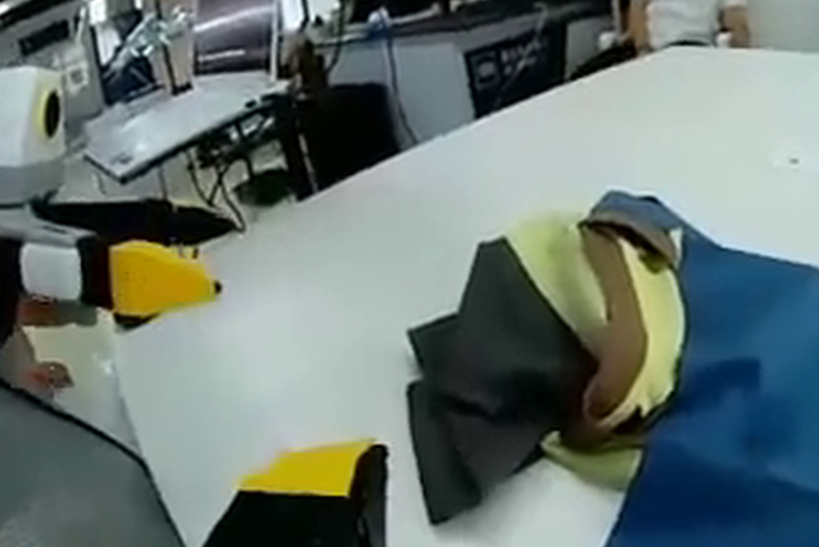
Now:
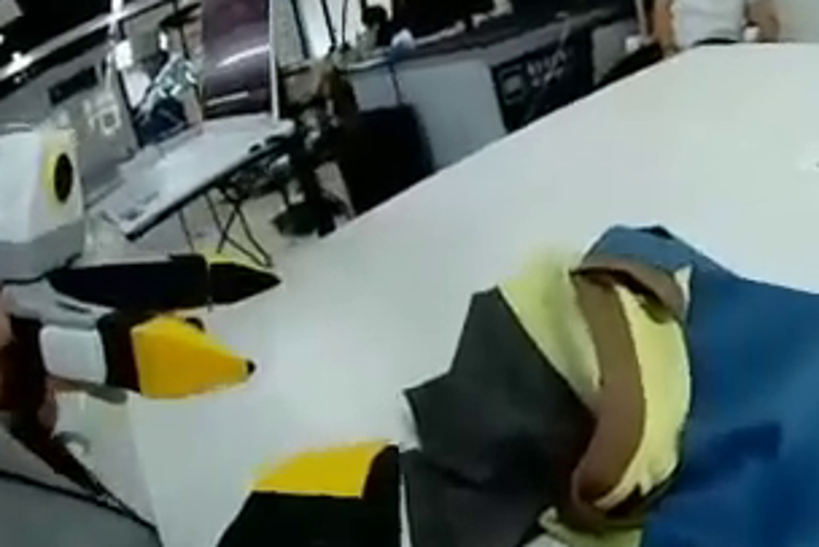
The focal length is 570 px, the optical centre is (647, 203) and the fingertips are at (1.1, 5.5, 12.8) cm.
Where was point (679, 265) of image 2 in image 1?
[672, 226]
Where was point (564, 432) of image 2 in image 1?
[568, 367]
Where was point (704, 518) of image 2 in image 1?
[697, 435]
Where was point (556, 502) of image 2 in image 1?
[560, 426]
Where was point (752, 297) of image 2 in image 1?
[733, 262]
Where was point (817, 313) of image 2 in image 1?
[792, 277]
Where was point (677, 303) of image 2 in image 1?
[672, 255]
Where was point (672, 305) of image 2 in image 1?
[668, 256]
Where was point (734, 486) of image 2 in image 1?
[721, 411]
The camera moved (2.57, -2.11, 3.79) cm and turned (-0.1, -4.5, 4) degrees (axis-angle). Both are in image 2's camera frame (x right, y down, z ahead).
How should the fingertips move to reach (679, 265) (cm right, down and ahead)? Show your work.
Match in image 1: (672, 226)
Lens distortion: small
Corrected for the turn = (672, 226) rotated by (0.1, 4.5, -4) degrees = (719, 222)
Shift in y = 222 - 265 = -43 px
Pixels from centre = 222 - 203 = 19 px
Depth = (focal length * move down - pixels from centre * move ahead) / shift = (570 * (-2.11) - 19 * 3.79) / (-43) = (-1202.7 - 72.01) / (-43) = -1274.71 / (-43) = 29.6 cm
Right of the camera = (x - centre x) * depth / focal length = (679 - 647) * 29.6 / 570 = 1.7 cm
Down from the camera = (y - centre y) * depth / focal length = (265 - 203) * 29.6 / 570 = 3.2 cm
Offset = (right, down, depth) - fingertips = (1.7, 3.2, 29.6) - (1.1, 5.5, 12.8) = (0.6, -2.3, 16.8) cm
Between the fingers? no
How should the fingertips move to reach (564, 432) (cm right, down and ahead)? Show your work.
Match in image 1: (568, 367)
Lens distortion: too large to triangulate
Depth ≈ 25.8 cm
Right of the camera ≈ -4.0 cm
Down from the camera ≈ 11.1 cm
Offset = (right, down, depth) - fingertips = (-4.0, 11.1, 25.8) - (1.1, 5.5, 12.8) = (-5.1, 5.6, 13.0) cm
Between the fingers? no
